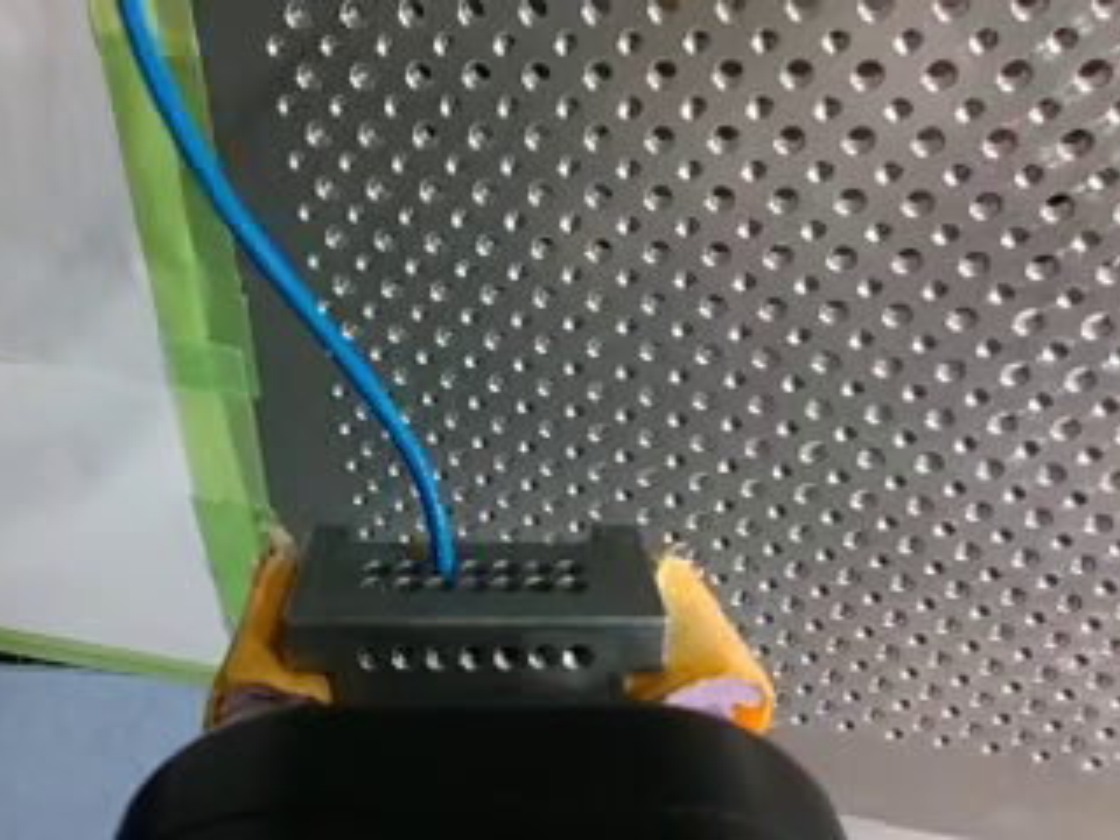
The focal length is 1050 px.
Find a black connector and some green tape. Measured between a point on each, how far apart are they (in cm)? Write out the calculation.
Black connector: pixel (474, 596), depth ≈ 11.4 cm
Green tape: pixel (201, 351), depth ≈ 45.2 cm
Offset across the image ≈ 12.6 cm
Depth offset = 45.2 - 11.4 = 33.8 cm
Straight-line distance = sqrt(offset across the image^2 + depth offset^2) = sqrt(12.6^2 + 33.8^2) = 36.1 cm
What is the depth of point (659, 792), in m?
0.077
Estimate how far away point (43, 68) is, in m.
0.395
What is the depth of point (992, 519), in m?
0.393
